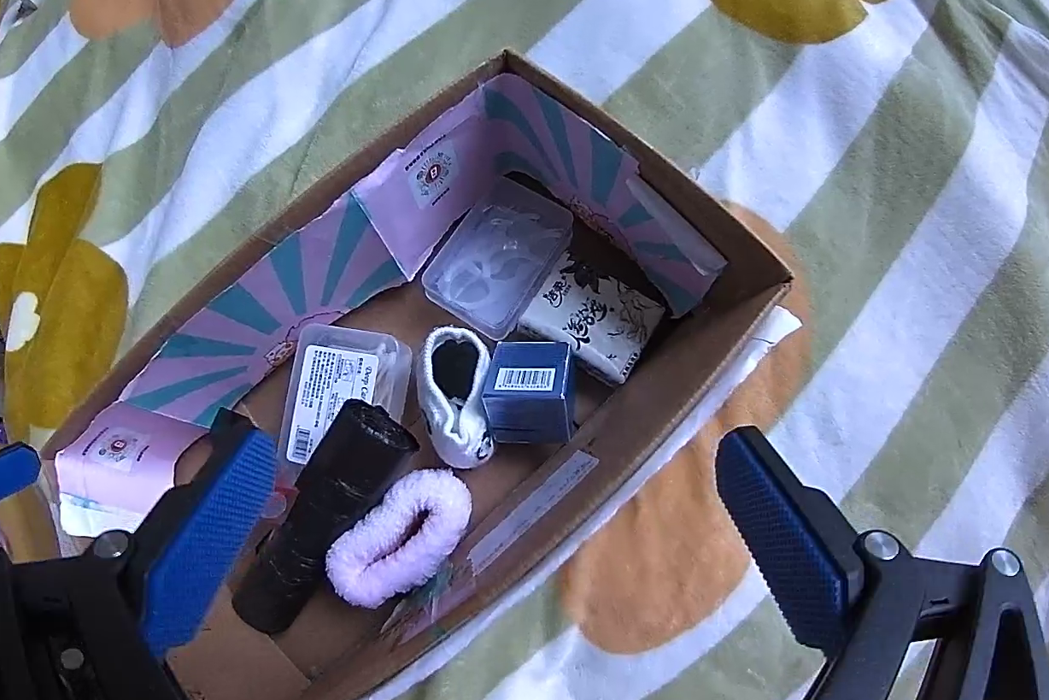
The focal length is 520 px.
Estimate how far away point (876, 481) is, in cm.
23.2
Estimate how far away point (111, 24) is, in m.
0.357
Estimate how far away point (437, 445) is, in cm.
24.6
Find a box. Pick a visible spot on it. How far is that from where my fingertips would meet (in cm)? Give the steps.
Where the fingertips would meet: at (496, 426), depth: about 12.9 cm
Box: at (526, 395), depth: about 23.3 cm
Forward = object depth - fingertip depth = 23.3 - 12.9 = 10.4 cm
Right of the fingertips: about 1.4 cm
Down from the fingertips: about 1.5 cm
Straight-line distance = sqrt(forward^2 + right^2 + down^2) = sqrt(10.4^2 + 1.4^2 + 1.5^2) = 10.6 cm
